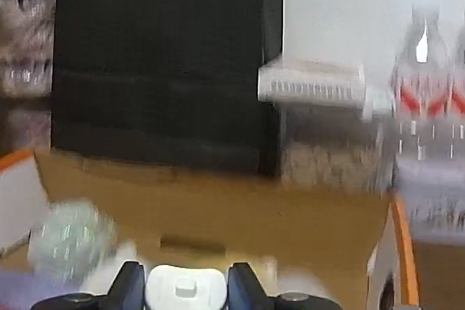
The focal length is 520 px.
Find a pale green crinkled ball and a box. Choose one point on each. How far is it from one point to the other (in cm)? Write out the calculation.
Pale green crinkled ball: pixel (72, 230), depth ≈ 36.9 cm
Box: pixel (259, 233), depth ≈ 41.8 cm
Gap across the image ≈ 14.4 cm
Depth gap = 41.8 − 36.9 = 4.9 cm
Straight-line distance = √(gap across the image² + depth gap²) = √(14.4² + 4.9²) = 15.2 cm
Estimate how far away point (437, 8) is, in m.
0.504
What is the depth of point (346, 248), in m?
0.397
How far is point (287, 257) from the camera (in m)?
0.415
